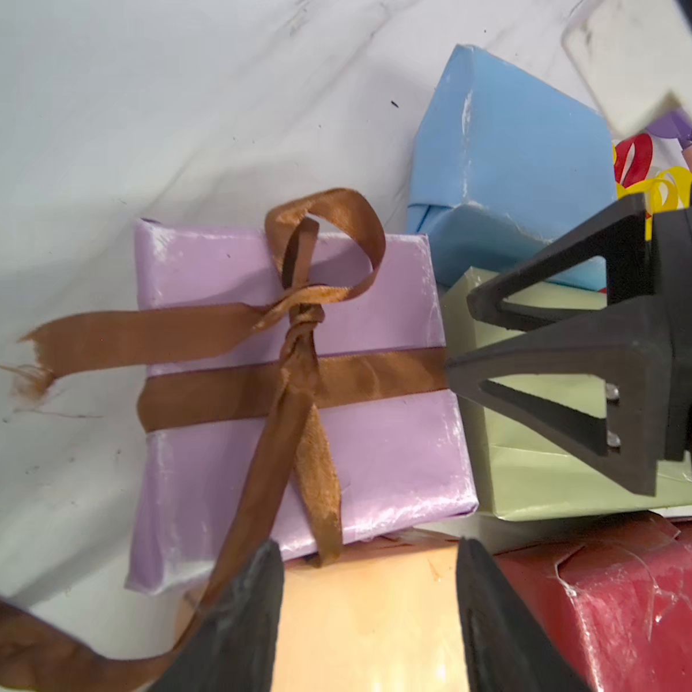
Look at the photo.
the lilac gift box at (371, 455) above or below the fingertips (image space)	above
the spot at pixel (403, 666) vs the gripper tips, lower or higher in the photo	lower
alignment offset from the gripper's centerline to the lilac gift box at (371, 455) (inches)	left by 0.1, then down by 1.1
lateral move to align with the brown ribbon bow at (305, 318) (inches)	left by 1.1
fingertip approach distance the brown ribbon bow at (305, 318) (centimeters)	7.8
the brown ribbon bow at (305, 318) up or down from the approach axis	up
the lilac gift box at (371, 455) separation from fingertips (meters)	0.072
